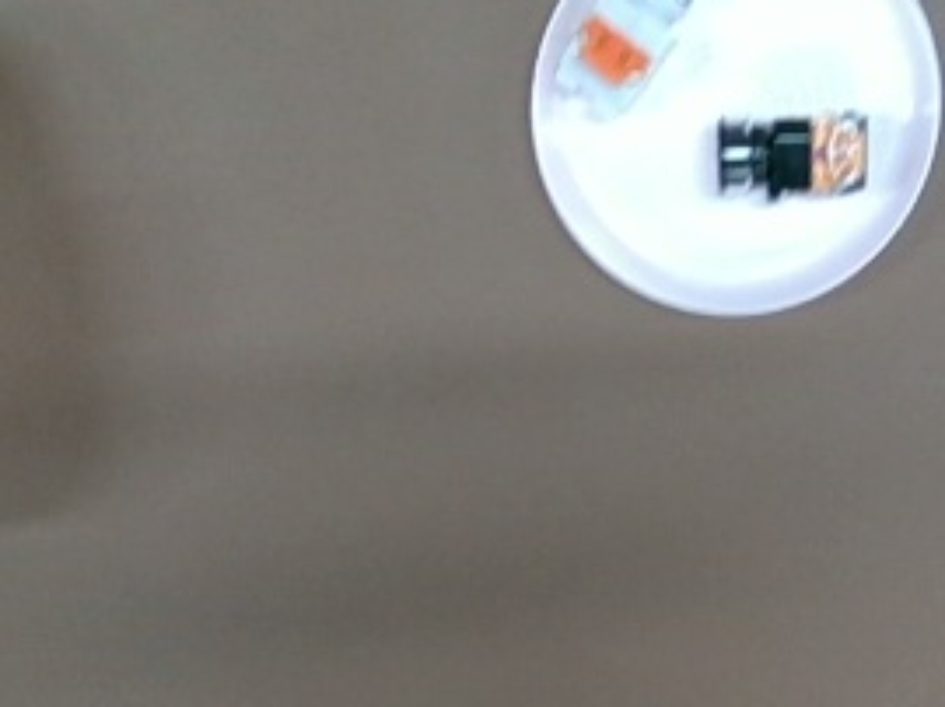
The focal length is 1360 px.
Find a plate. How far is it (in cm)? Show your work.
Pixel: (712, 250)
Edges: (530, 105), (939, 105)
Size in pixels = 939 - 530 = 409 px
Actual size ≈ 18.6 cm
Distance from the camera = focal length × actual size / size in pixels = 1360 × 18.6 / 409 = 61.8 cm
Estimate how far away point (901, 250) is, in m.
0.636
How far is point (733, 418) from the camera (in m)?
0.663
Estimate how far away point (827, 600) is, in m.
0.680
